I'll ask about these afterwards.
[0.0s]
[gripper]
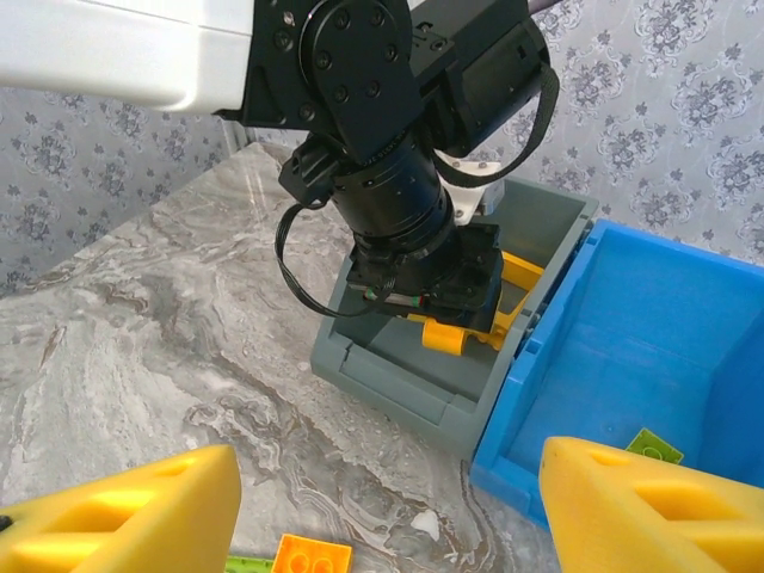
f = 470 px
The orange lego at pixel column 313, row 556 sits 25.6cm from the gripper's fingertips.
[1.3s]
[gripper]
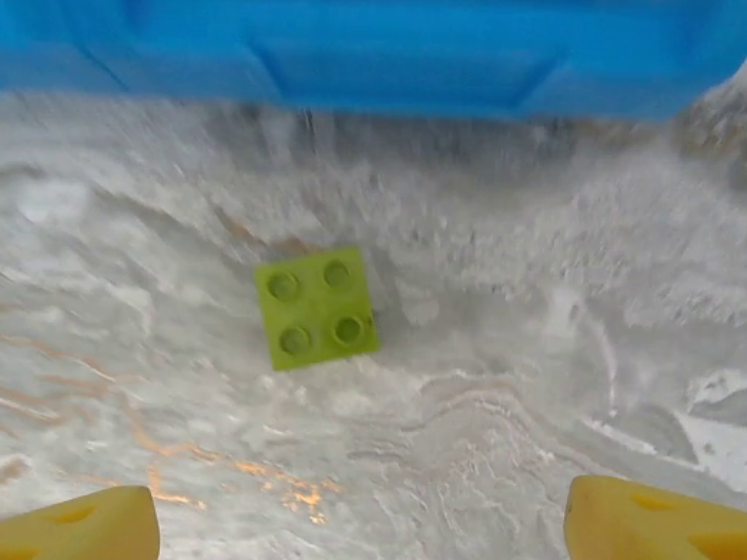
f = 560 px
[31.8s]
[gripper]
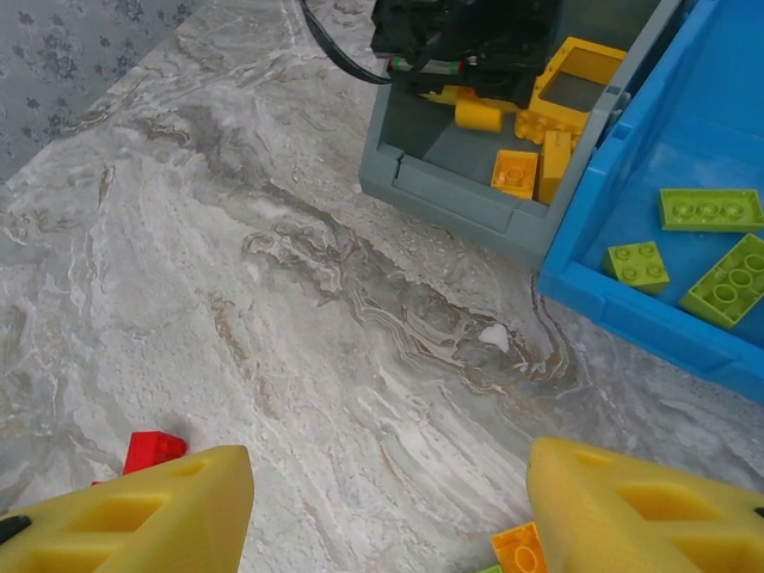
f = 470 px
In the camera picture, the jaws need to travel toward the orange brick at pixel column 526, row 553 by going down.
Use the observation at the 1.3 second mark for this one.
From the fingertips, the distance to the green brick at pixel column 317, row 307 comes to 7.7cm.
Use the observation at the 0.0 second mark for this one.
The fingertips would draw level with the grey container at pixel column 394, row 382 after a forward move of 22.4cm.
